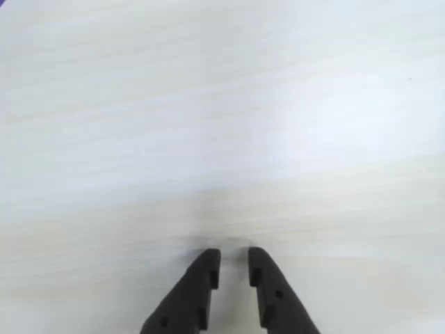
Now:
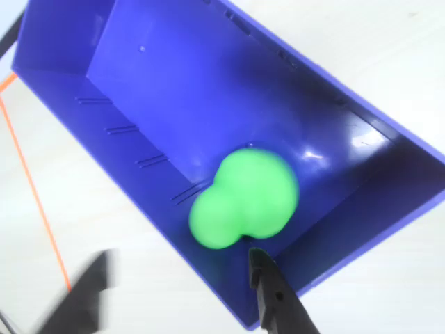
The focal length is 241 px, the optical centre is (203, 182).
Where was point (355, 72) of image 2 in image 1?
out of view
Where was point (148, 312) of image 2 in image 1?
out of view
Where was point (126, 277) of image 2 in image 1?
out of view
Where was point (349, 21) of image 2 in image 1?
out of view
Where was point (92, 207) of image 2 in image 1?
out of view
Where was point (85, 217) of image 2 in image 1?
out of view
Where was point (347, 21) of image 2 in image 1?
out of view
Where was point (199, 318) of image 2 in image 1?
out of view
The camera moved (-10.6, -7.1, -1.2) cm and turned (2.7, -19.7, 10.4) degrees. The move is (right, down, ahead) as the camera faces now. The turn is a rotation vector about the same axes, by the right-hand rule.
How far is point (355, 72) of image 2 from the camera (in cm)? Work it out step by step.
In image 1: out of view, so can't triangulate
Depth by eye: about 15.1 cm
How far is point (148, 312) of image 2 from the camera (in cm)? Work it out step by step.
In image 1: out of view, so can't triangulate
Depth by eye: about 25.1 cm
